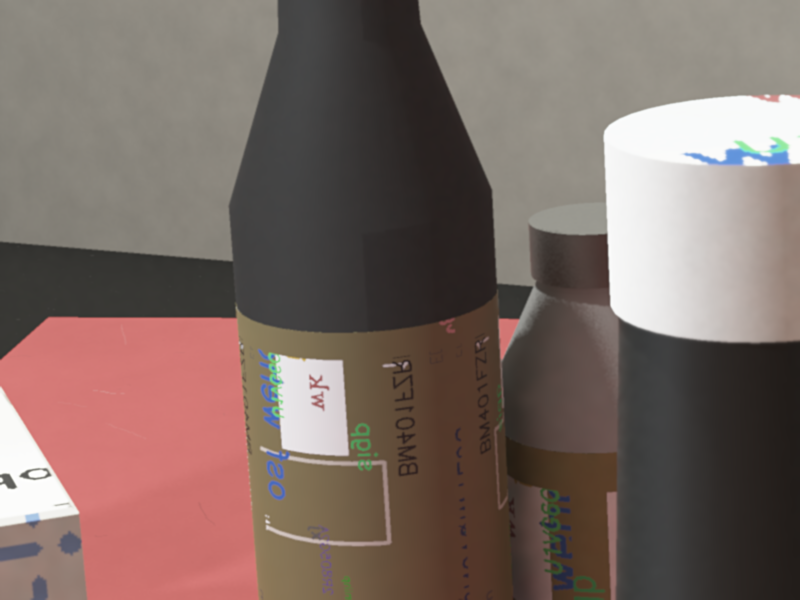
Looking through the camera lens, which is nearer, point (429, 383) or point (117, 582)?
point (429, 383)

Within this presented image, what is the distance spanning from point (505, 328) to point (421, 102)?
40.2cm

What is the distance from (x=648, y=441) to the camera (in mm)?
275

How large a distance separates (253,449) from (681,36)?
338.6 cm

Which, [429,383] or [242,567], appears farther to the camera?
[242,567]

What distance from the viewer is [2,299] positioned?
14.127ft

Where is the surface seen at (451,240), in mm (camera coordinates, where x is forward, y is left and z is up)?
(625, -11, 13)

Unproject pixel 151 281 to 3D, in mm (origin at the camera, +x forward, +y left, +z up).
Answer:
(4355, 381, 28)

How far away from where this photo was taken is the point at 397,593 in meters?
0.640

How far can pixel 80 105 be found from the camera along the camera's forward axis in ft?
14.760

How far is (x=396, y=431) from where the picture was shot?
2.066 feet

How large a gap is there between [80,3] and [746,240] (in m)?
4.242

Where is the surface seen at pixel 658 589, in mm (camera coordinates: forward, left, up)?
(278, -25, -28)

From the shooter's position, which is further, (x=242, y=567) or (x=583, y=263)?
(x=242, y=567)

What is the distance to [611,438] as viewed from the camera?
0.661 m

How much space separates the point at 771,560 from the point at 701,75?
3752 millimetres

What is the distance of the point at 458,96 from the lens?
164.45 inches

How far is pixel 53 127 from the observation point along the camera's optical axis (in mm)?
4535

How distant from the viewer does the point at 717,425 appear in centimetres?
26.9

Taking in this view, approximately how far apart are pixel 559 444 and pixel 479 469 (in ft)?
0.094
